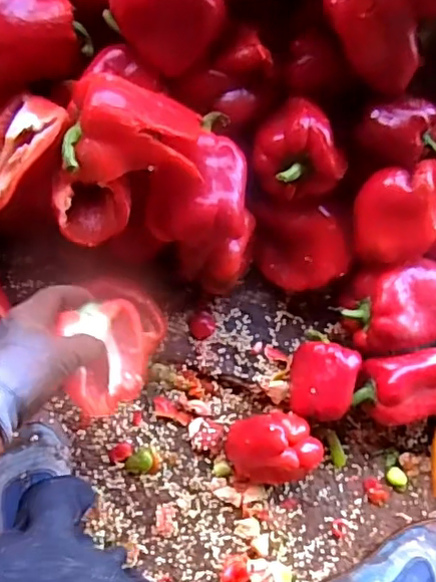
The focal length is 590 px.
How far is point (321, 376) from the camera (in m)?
0.614
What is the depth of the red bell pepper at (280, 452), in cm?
64.0
